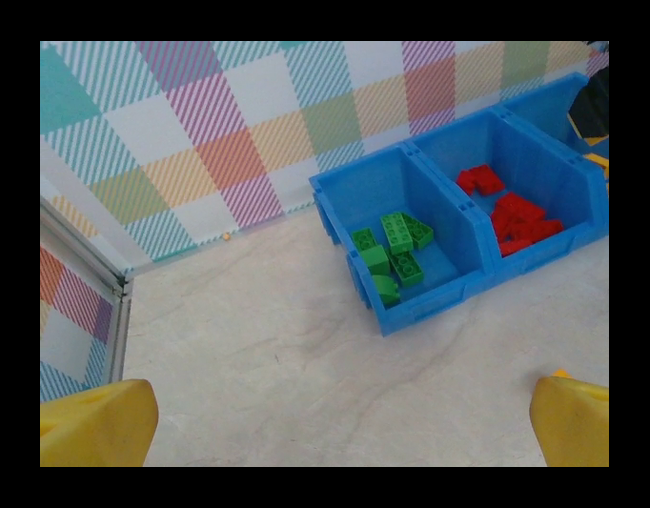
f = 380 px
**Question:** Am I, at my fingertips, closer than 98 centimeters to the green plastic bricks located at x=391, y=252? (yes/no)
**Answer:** yes

